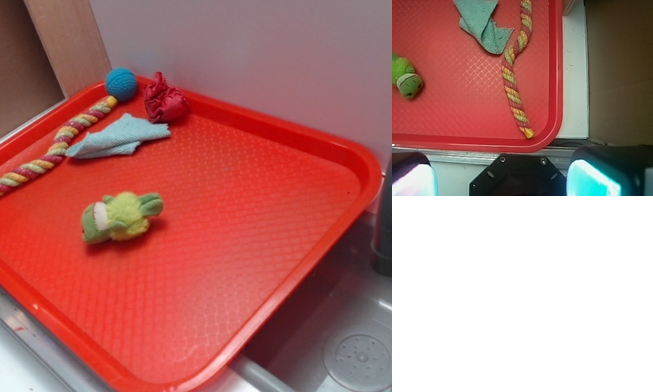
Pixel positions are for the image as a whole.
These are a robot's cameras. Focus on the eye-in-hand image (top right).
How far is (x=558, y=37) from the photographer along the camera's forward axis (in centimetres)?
27.9

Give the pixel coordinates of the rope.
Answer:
(508,73)

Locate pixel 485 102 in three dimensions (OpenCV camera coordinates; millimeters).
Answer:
(-55, 7, 273)

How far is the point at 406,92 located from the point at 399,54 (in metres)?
0.076

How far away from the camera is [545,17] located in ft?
0.955

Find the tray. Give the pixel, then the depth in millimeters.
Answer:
[438, 140], 250 millimeters

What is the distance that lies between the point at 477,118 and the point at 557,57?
0.150 meters

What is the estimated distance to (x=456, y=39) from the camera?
0.276 metres

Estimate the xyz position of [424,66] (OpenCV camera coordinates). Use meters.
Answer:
(-0.152, -0.050, 0.265)

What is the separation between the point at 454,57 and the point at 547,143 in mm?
188

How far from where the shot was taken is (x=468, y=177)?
0.869 ft

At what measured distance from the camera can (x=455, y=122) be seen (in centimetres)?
26.4

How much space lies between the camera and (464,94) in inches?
10.63

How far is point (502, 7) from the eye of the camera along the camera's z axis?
28.6 centimetres

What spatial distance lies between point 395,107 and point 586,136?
296mm

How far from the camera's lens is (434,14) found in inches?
10.82
